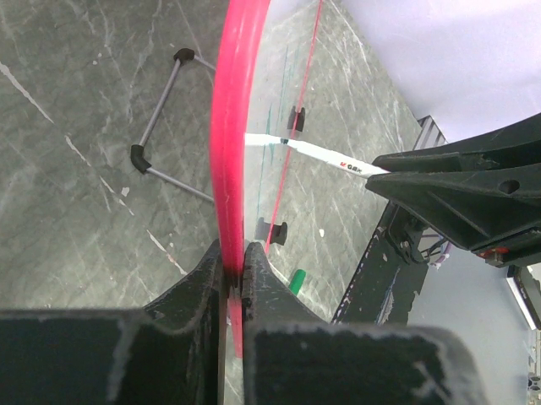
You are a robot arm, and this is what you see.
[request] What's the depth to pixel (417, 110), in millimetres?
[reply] It's about 807mm away.
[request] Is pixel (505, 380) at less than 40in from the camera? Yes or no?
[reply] yes
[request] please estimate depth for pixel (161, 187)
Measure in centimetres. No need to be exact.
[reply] 33cm from the camera.
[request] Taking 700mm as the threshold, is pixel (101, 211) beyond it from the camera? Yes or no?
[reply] no
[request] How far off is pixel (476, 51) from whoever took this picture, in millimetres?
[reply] Maybe 689mm.
